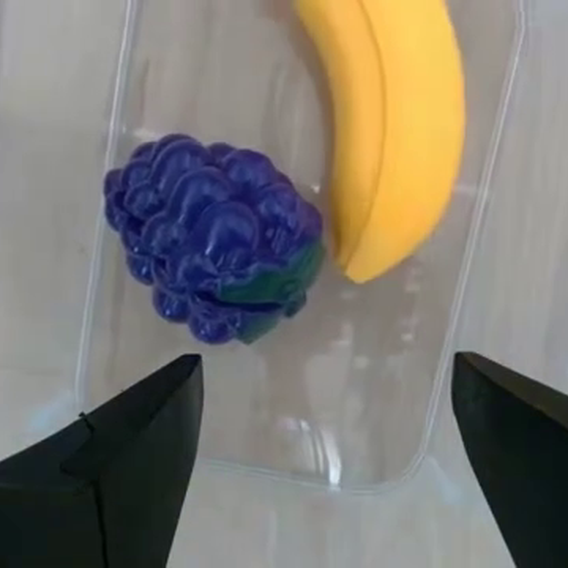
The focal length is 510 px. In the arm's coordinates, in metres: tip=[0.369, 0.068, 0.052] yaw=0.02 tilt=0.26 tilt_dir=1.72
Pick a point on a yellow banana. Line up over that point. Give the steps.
Yellow banana: pixel (392, 128)
Going straight down, the gripper lands at: (315, 325)
Offset right in the image ≈ 0.016 m
Offset up in the image ≈ 0.056 m
Image right, in the arm's axes = (cos(yaw), sin(yaw)) = (cos(0.02), sin(0.02)) = (1.000, 0.020)
Image up, in the arm's axes = (-sin(yaw), cos(yaw)) = (-0.020, 1.000)
Move = offset right × image right + offset up × image up = 0.016 × (1.000, 0.020) + 0.056 × (-0.020, 1.000) = (0.015, 0.056) m
Goal = tip + move = (0.369, 0.068) + (0.015, 0.056) = (0.384, 0.124) m
Distance to move = √(0.015² + 0.056²) = 0.058 m
Lined up before the move (within 0.02 m)? 0.058 ≥ 0.02, so no
